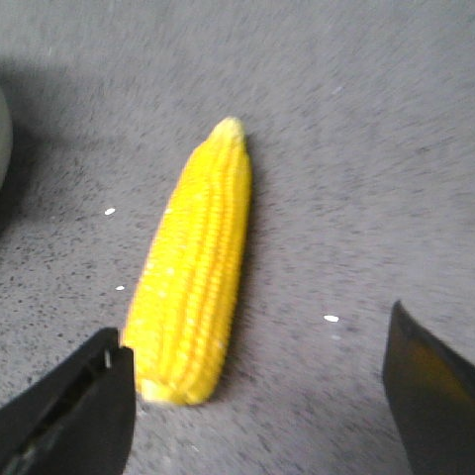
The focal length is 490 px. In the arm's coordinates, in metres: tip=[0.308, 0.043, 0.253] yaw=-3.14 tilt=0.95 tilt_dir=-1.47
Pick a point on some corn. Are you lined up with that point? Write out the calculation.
Corn: at (184, 301)
Spot straight below the gripper: (301, 458)
Offset right in the picture ≈ -0.049 m
Offset up in the picture ≈ 0.064 m
Picture right, in the arm's axes = (cos(yaw), sin(yaw)) = (cos(-3.14), sin(-3.14)) = (-1.000, -0.002)
Picture up, in the arm's axes = (-sin(yaw), cos(yaw)) = (0.002, -1.000)
Move = offset right × picture right + offset up × picture up = -0.049 × (-1.000, -0.002) + 0.064 × (0.002, -1.000) = (0.049, -0.064) m
Target = tip + move = (0.308, 0.043) + (0.049, -0.064) = (0.357, -0.021) m
Distance to move = √(0.049² + (-0.064)²) = 0.081 m
Lined up (within 0.02 m)? 0.081 ≥ 0.02, so no
